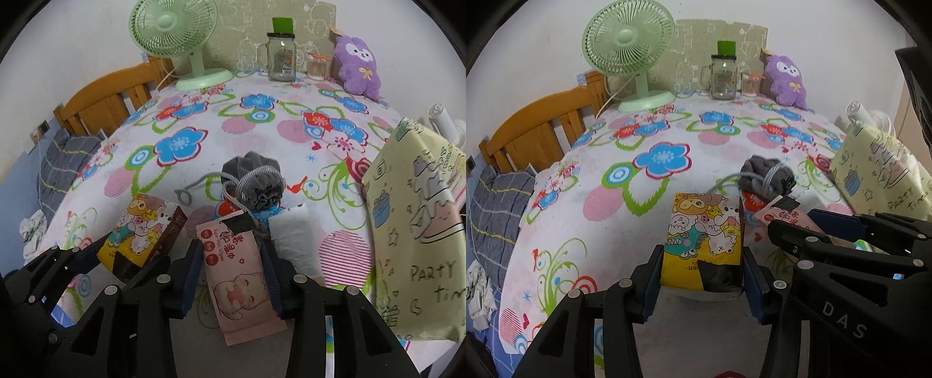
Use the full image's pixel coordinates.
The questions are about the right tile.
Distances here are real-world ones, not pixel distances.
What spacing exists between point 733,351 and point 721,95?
0.538 m

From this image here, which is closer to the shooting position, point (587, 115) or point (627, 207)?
point (627, 207)

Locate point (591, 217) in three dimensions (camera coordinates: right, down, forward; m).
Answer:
(-0.122, 0.017, 0.174)

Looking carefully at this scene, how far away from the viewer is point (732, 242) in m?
0.108

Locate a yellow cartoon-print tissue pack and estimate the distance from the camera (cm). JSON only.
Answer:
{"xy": [705, 230], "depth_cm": 11.3}

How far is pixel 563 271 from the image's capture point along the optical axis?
0.128 m

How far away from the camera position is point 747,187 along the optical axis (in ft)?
0.619

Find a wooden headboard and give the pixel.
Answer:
(541, 128)

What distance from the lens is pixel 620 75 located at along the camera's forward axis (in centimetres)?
31.6

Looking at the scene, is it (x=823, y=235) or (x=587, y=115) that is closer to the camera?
(x=823, y=235)

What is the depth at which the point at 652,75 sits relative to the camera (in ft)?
1.579

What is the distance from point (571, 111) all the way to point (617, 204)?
1.922 ft

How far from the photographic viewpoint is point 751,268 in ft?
0.291

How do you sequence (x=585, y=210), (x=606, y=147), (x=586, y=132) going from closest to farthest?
(x=585, y=210)
(x=606, y=147)
(x=586, y=132)

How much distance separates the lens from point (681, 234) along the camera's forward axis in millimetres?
108

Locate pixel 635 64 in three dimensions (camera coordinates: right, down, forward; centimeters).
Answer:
(-14.8, -31.5, 29.5)

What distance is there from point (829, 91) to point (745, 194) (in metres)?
0.802

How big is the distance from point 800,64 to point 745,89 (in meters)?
0.293

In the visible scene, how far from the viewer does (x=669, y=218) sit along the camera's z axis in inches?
6.86
